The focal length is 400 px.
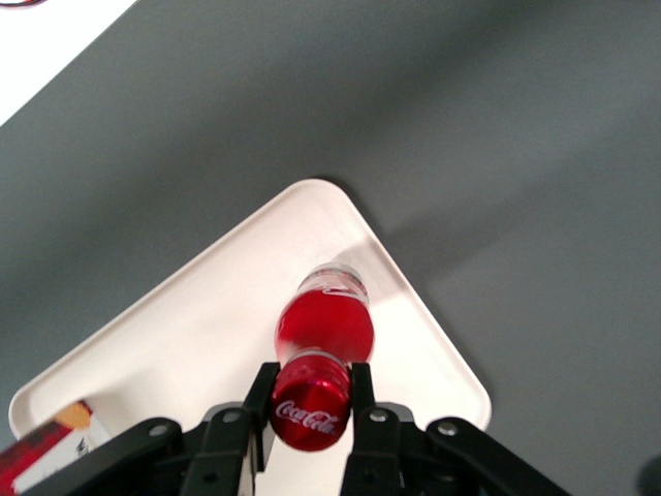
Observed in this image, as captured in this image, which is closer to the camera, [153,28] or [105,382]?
[153,28]

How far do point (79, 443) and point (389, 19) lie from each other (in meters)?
0.423

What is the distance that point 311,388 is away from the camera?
125 mm

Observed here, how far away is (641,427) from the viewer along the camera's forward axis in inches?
13.03

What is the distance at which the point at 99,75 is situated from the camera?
31.8 centimetres

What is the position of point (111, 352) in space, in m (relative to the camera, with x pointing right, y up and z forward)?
(-0.195, -0.091, 0.344)

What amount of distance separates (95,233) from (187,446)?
0.964 ft

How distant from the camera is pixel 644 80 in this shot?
29.9 centimetres

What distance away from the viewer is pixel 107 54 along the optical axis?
1.035 feet

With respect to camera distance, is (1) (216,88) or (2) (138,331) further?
(2) (138,331)

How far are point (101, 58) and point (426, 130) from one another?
0.870 feet

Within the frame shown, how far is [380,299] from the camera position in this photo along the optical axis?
1.071 ft

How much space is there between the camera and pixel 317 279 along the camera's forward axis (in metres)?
0.233

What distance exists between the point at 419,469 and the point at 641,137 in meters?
0.330

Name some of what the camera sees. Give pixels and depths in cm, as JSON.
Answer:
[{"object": "bottle", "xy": [324, 326], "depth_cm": 17.3}, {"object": "tray", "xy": [207, 332], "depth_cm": 33.7}]

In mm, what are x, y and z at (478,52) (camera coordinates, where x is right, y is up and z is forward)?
(110, 150, 302)

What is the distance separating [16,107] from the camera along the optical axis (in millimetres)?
324
